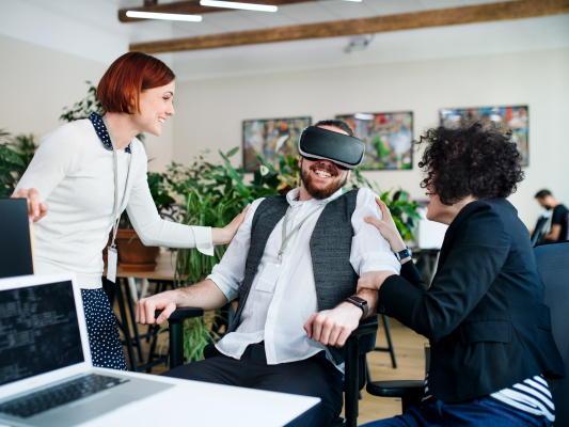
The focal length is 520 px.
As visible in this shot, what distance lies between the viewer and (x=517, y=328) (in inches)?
43.9

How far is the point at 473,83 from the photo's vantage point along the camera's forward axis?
23.7 ft

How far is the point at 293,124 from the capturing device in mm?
8101

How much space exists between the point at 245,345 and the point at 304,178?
23.9 inches

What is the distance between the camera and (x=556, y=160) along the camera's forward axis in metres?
6.91

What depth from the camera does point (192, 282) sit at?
258 cm

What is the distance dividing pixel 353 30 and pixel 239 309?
5.66 m

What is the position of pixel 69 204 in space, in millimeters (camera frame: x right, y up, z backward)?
(-616, 26, -1498)

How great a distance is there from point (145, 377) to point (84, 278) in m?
0.66

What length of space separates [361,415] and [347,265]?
1.40 metres

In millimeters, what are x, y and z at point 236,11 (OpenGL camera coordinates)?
(-617, 2597, -6697)

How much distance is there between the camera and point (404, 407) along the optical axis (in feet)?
4.22

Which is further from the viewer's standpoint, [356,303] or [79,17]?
[79,17]

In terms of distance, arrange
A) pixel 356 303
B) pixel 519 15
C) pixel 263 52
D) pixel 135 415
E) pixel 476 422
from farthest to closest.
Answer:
pixel 263 52 > pixel 519 15 > pixel 356 303 > pixel 476 422 > pixel 135 415

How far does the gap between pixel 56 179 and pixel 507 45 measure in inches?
278

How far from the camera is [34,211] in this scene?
1.10m

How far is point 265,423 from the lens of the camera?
2.49 ft

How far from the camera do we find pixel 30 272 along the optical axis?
1.01m

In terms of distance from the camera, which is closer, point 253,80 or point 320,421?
point 320,421

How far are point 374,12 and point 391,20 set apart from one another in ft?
0.93

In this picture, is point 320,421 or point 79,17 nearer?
point 320,421

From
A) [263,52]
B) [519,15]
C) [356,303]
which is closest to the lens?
[356,303]

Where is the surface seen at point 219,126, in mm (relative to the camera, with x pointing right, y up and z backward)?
(-1078, 1440, -8636)
